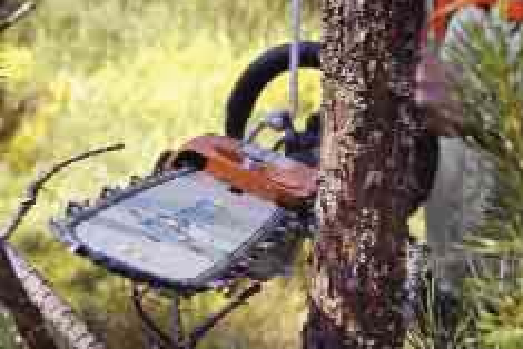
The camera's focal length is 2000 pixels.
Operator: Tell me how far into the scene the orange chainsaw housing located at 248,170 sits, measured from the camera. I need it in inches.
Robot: 69.4 inches
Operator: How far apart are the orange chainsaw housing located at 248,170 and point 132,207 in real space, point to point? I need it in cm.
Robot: 14.0 centimetres
